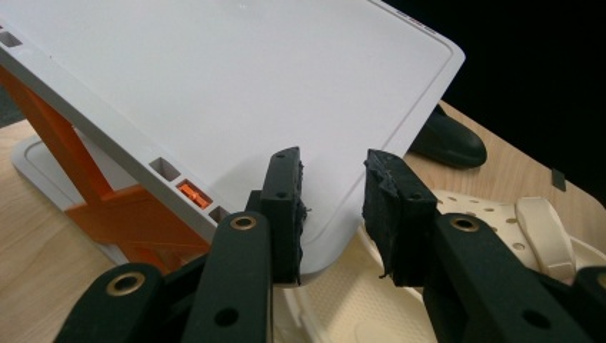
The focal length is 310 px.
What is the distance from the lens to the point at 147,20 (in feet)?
0.498

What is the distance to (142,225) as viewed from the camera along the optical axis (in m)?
0.140

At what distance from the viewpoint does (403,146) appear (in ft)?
0.490

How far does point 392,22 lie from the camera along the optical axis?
0.799 feet

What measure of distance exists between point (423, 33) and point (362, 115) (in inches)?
5.51

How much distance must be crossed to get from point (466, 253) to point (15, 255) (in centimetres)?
28.8

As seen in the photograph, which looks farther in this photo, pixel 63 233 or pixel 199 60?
pixel 63 233

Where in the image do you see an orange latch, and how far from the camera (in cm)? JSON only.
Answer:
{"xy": [93, 207], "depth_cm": 16.7}

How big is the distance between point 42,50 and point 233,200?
101 mm

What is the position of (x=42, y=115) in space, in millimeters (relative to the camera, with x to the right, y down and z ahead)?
(-109, -24, 129)

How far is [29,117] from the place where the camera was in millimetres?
141

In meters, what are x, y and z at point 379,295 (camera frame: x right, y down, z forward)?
(0.070, 0.113, 0.283)

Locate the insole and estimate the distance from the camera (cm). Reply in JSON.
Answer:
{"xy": [446, 139], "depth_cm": 40.8}

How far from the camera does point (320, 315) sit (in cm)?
25.6

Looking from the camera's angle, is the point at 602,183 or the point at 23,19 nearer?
the point at 23,19

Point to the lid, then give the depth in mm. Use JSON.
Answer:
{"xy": [249, 72], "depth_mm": 151}

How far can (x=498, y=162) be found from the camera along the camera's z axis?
1.531 feet

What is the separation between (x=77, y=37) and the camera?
5.13 inches

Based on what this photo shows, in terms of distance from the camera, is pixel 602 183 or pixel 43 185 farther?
pixel 602 183
